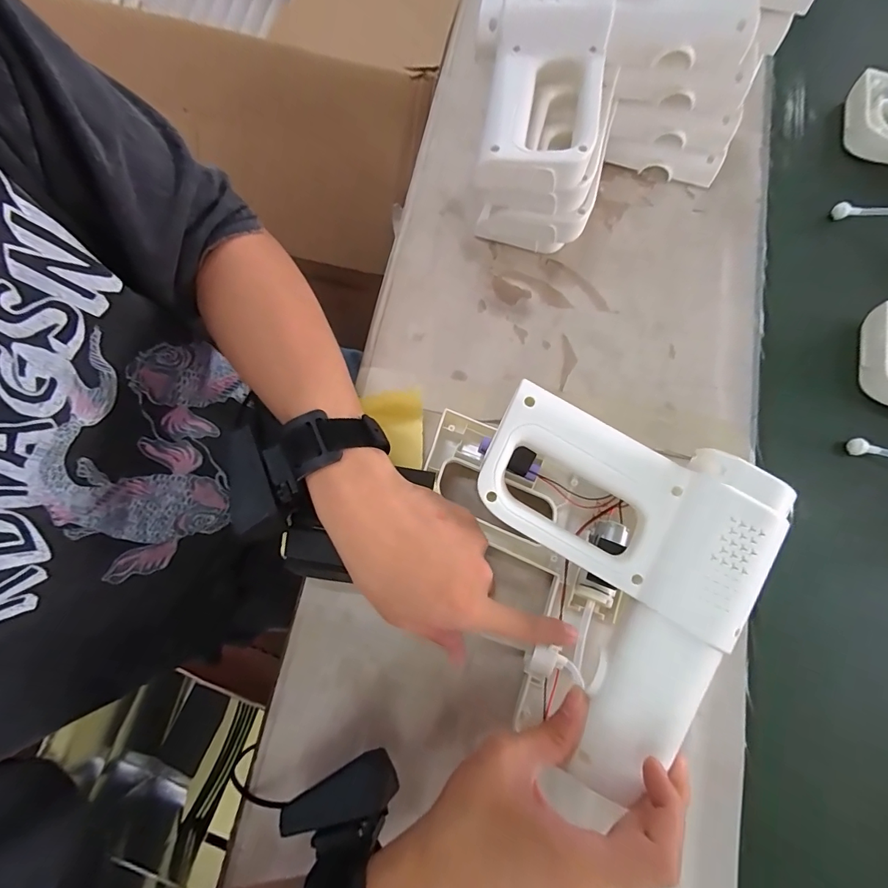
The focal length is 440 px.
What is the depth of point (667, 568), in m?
0.234
